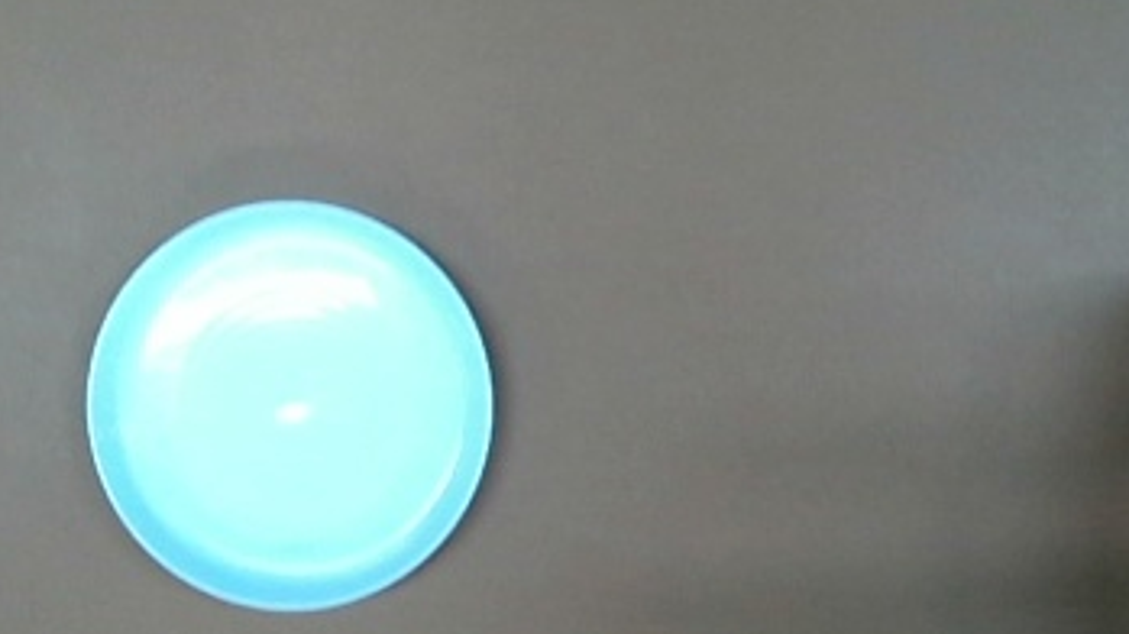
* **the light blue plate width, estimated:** 7.3 inches.
